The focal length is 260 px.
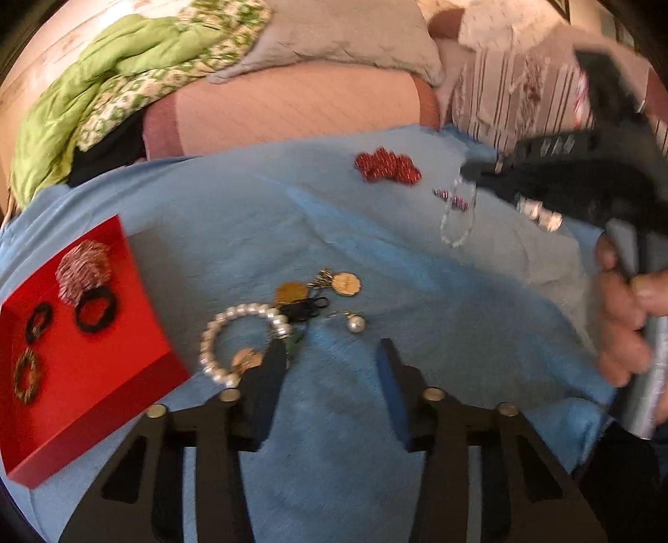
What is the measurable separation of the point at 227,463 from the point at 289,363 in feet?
0.369

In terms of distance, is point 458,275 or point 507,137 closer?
point 458,275

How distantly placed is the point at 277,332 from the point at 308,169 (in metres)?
0.285

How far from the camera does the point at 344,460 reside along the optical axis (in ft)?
0.377

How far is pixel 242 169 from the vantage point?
372 mm

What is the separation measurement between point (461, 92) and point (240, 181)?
2.244ft

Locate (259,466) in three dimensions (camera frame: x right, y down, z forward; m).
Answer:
(-0.040, 0.103, 0.110)

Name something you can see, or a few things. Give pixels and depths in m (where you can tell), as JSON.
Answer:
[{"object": "pearl bracelet", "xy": [226, 334]}, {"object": "white bead necklace", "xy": [457, 213]}, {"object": "pink scrunchie", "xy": [83, 267]}, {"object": "pearl earring", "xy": [357, 324], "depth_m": 0.173}, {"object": "red tray", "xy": [96, 376]}]

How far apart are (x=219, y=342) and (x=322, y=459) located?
10.5 centimetres

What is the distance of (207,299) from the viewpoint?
0.194 metres

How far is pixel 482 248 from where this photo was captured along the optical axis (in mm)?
253

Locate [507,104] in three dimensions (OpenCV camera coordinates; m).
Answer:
(0.446, -0.445, 0.425)

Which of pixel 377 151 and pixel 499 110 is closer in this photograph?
pixel 377 151

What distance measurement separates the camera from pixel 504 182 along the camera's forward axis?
0.142m

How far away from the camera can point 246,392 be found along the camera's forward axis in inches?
2.97

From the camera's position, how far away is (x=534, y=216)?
0.298 metres

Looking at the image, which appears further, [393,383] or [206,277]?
[206,277]

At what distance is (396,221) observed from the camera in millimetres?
279
